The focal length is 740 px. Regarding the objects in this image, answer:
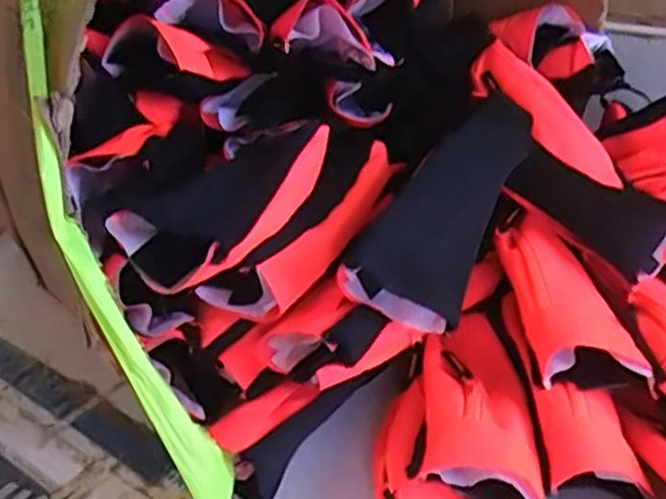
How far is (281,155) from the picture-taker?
0.639m

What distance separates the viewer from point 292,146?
64.3 centimetres

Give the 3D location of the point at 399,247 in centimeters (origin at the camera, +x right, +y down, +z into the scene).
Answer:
(4.9, -0.2, 55.1)

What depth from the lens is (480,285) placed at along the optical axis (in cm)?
69.1

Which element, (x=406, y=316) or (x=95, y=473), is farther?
(x=95, y=473)

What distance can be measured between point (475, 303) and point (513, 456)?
18.9 cm

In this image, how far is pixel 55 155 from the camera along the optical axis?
0.498 m

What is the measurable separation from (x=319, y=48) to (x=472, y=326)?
1.013 ft

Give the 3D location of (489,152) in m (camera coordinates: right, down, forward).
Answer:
(0.129, -0.080, 0.609)

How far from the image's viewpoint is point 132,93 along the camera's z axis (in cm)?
67.0

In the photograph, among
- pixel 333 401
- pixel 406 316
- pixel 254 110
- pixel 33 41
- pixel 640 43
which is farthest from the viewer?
pixel 640 43

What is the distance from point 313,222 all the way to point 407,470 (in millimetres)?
215

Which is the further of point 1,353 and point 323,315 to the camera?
point 1,353

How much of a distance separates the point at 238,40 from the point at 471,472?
43.4cm

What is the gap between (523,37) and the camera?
82.7cm

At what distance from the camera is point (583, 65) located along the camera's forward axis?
31.44 inches

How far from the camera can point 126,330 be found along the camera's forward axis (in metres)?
0.516

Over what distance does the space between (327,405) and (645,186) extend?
386 mm

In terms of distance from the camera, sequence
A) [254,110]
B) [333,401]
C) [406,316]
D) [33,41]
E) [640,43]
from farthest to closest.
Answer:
[640,43]
[254,110]
[333,401]
[406,316]
[33,41]

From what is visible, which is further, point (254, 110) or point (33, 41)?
point (254, 110)

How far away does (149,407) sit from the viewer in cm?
51.8

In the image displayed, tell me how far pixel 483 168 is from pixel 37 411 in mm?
467

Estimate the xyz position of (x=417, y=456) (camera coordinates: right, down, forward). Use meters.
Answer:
(0.061, 0.150, 0.536)
